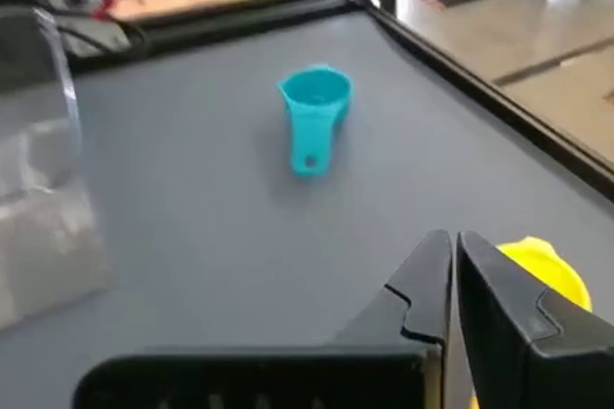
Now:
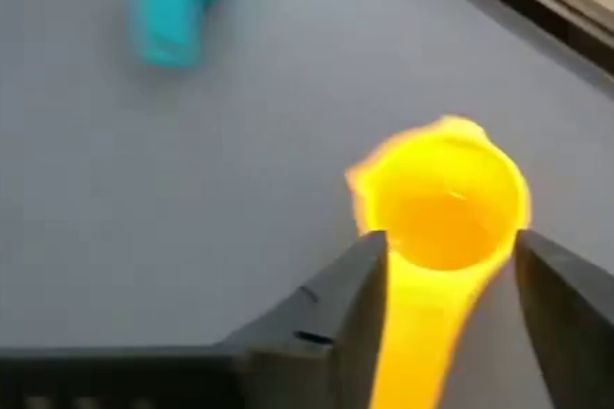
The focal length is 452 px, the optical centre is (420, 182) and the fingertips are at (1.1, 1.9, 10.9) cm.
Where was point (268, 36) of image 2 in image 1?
[381, 159]
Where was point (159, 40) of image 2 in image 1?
[309, 157]
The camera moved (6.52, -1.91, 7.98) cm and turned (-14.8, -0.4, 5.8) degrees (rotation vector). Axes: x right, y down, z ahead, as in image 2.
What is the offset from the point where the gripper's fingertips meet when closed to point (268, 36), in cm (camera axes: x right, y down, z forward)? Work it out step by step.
In image 1: (381, 159)
Lens distortion: small
With the camera's turn undone = (381, 159) rotated by (14.8, 0.4, -5.8) degrees = (374, 42)
Parallax in x = 374 − 268 = 106 px
Pixels from centre = 374 − 420 = -46 px
Depth = (focal length × move right − pixels from centre × move ahead) / parallax = (452 × 6.52 − (-46) × 7.98) / 106 = (2947.04 − (-367.08)) / 106 = 3314.12 / 106 = 31.3 cm
Right of the camera = (x − centre x) × depth / focal length = (268 − 420) × 31.3 / 452 = -10.5 cm
Down from the camera = (y − centre y) × depth / focal length = (36 − 182) × 31.3 / 452 = -10.1 cm
From the fingertips = (right, down, depth) − fingertips = (-10.5, -10.1, 31.3) − (1.1, 1.9, 10.9) = (-11.6, -12.0, 20.4) cm
Would the fingertips close on that exact spot? no
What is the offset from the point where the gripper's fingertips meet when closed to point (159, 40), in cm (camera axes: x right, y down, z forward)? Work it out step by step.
In image 1: (309, 157)
Lens distortion: small
With the camera's turn undone = (309, 157) rotated by (14.8, 0.4, -5.8) degrees = (299, 48)
Parallax in x = 299 − 159 = 140 px
Pixels from centre = 299 − 420 = -121 px
Depth = (focal length × move right − pixels from centre × move ahead) / parallax = (452 × 6.52 − (-121) × 7.98) / 140 = (2947.04 − (-965.58)) / 140 = 3912.62 / 140 = 27.9 cm
Right of the camera ≈ -16.2 cm
Down from the camera ≈ -8.9 cm
From the fingertips = (right, down, depth) − fingertips = (-16.2, -8.9, 27.9) − (1.1, 1.9, 10.9) = (-17.3, -10.8, 17.0) cm
Would the fingertips close on that exact spot? no
